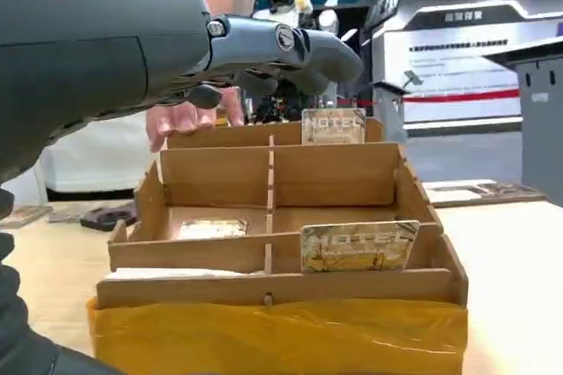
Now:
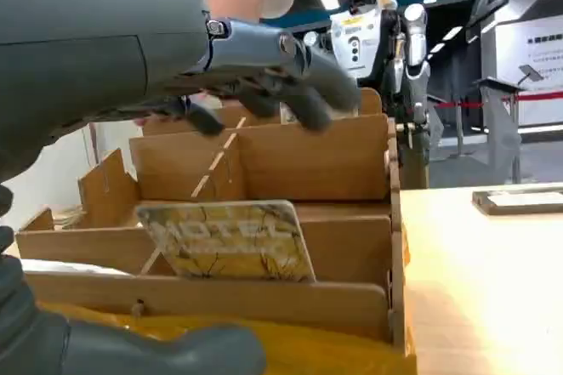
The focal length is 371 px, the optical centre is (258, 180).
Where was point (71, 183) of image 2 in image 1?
hidden
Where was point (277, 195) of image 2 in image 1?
[306, 201]
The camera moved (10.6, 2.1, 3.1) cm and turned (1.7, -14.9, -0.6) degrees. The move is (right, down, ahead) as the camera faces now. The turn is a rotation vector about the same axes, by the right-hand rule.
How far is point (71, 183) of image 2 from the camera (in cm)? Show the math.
In image 1: hidden, so can't triangulate
Depth by eye ≈ 65.8 cm
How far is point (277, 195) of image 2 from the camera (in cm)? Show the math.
In image 1: (306, 201)
Lens distortion: small
Without the rotation = (306, 201) rotated by (-1.7, 14.9, 0.6) degrees = (410, 215)
Shift in x = 410 − 277 = 133 px
Pixels from centre = 410 − 258 = 152 px
Depth = (focal length × move right − pixels from centre × move ahead) ÷ shift = (371 × 10.6 − 152 × 3.1) ÷ 133 = (3932.6 − 471.2) ÷ 133 = 3461.4 ÷ 133 = 26.0 cm
